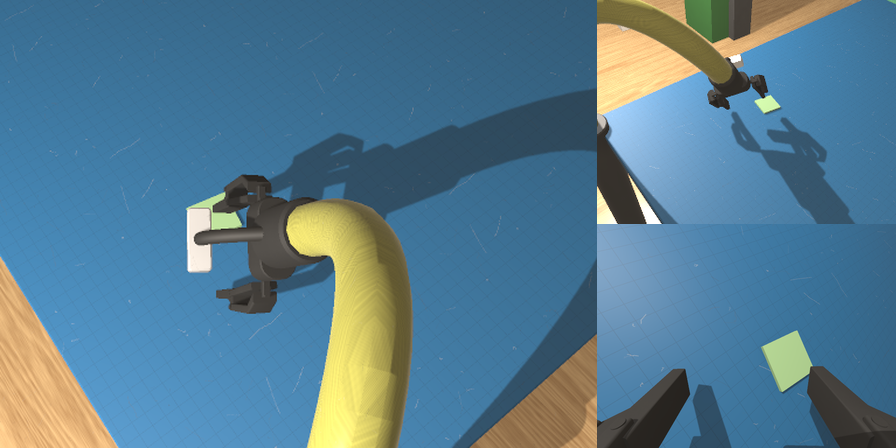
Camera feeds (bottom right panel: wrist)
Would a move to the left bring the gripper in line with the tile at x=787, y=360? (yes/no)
no
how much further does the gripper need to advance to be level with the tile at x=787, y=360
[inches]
2.1 in
